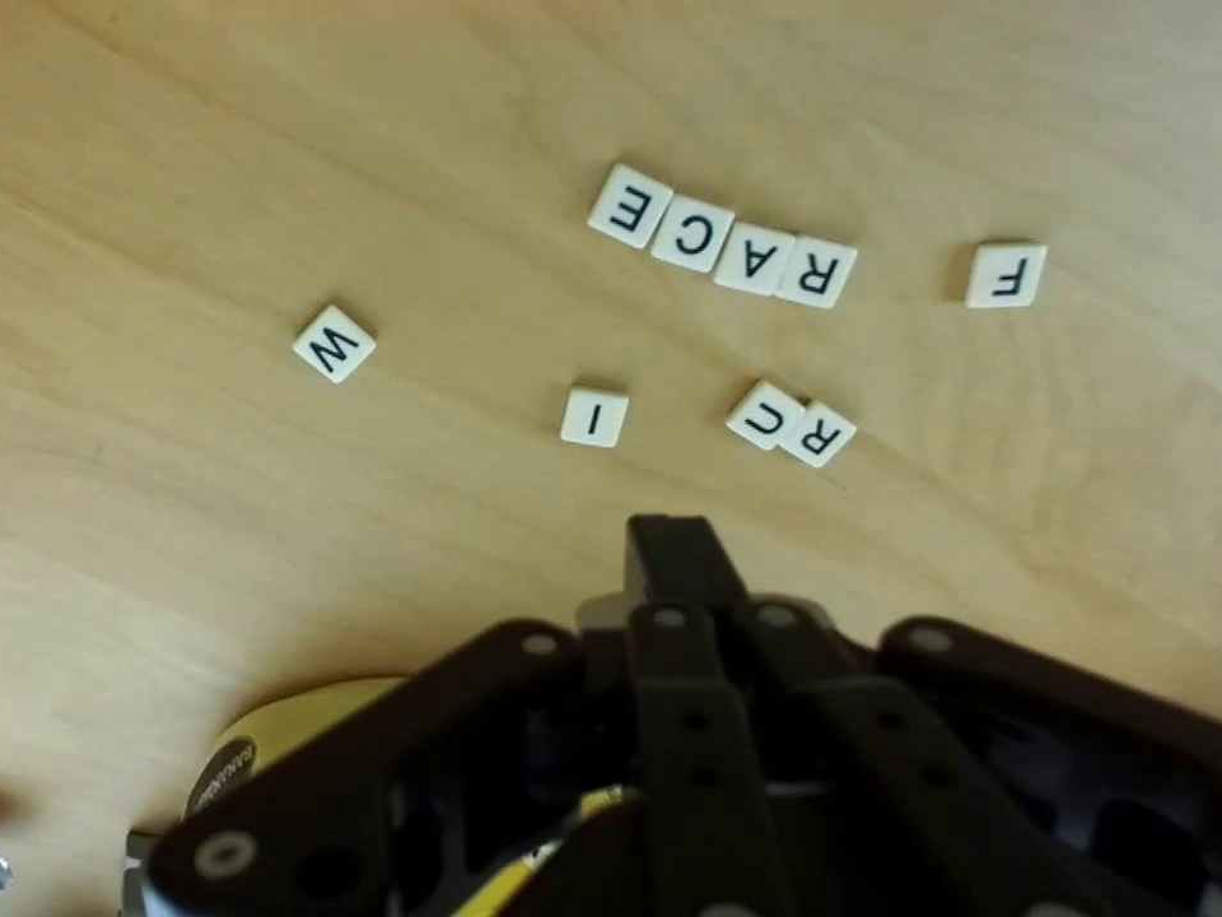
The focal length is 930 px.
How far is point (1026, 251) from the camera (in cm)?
27.0
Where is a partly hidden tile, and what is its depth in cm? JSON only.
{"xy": [820, 263], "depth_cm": 27.4}
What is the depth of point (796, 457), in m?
0.312
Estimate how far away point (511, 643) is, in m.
0.120
